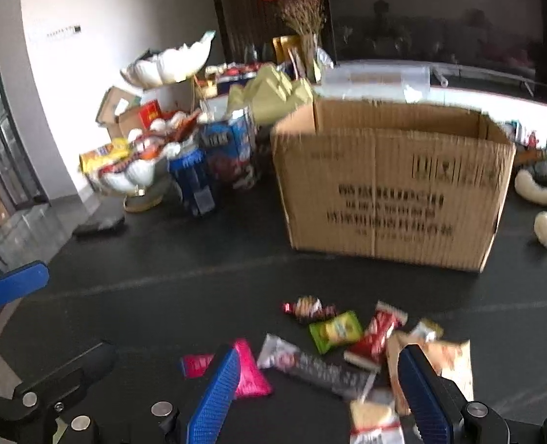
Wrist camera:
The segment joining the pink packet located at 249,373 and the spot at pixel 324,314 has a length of 93 mm.
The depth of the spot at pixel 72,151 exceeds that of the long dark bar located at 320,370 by 1667 mm.
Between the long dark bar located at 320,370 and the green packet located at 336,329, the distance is 47 mm.
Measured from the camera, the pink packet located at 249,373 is 240 mm away.
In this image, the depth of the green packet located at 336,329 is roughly 261 mm.
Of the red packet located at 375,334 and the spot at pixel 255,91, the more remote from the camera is the spot at pixel 255,91.
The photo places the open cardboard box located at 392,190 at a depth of 270 mm.
